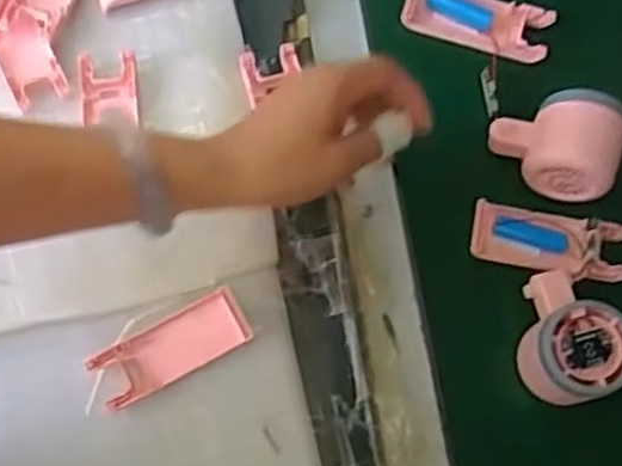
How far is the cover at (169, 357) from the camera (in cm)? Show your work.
Edge pixels: (86, 405), (246, 318)
Actual size ≈ 11.8 cm
Apparent size = sqrt((246 - 86)^2 + (405 - 318)^2) = 182 px
Focal length ≈ 760 px
Distance = focal length * actual size / apparent size = 760 * 11.8 / 182 = 49.3 cm
